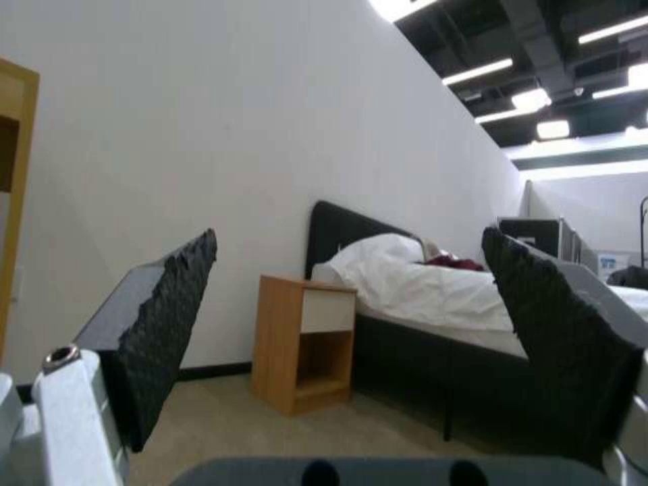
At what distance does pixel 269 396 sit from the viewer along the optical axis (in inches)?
57.10

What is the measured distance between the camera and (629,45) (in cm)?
416.1

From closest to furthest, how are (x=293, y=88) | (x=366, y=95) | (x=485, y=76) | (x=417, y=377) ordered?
(x=417, y=377), (x=293, y=88), (x=366, y=95), (x=485, y=76)

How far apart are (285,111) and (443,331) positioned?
120.3 cm

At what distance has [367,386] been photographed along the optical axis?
1.876m

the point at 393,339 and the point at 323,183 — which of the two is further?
the point at 323,183

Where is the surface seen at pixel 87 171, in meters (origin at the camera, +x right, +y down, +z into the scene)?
(-0.897, -0.201, 1.238)

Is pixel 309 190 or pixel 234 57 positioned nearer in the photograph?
pixel 234 57

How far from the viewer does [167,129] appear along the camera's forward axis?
56.23 inches

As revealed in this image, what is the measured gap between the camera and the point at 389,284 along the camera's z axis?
159.0 cm

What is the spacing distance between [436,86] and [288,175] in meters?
1.739

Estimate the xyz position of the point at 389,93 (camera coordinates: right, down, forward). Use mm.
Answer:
(491, -843, 2474)

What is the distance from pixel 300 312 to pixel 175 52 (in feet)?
3.323

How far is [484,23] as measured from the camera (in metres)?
4.397

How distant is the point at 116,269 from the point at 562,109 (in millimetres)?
6389

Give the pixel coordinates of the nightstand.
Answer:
(304, 341)

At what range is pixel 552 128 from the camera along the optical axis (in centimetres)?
546.5

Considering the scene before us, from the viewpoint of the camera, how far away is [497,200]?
3.892m
